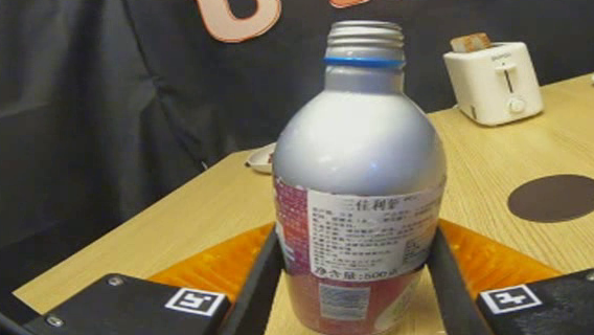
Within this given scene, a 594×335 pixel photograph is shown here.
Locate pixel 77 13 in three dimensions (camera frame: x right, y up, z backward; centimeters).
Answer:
(-80.6, 55.8, -91.1)

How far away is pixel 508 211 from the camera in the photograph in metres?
0.30

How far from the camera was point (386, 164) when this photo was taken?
0.10 m

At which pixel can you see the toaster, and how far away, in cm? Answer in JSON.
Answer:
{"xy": [494, 81], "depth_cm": 52.4}

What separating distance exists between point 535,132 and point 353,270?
19.77 inches

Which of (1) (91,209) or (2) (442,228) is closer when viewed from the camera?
(2) (442,228)

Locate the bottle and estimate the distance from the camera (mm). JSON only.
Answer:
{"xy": [358, 193], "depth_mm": 105}

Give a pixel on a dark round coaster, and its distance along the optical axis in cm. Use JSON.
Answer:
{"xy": [555, 197], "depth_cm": 27.3}

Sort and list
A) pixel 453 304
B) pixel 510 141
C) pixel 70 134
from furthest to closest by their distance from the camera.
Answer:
pixel 70 134, pixel 510 141, pixel 453 304

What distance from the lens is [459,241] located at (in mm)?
122

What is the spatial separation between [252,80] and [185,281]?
1017mm

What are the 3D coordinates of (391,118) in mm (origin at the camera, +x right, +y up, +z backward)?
(31, 18, -108)

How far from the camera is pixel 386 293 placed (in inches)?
4.97

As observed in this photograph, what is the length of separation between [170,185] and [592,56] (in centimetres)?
149.2

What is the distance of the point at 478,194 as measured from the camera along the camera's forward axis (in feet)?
1.19

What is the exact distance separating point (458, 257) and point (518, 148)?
421 millimetres

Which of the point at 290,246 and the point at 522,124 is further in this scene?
the point at 522,124

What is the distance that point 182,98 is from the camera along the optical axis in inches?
44.88

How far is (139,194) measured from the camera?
3.640ft

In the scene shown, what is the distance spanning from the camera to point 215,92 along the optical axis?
3.650 ft
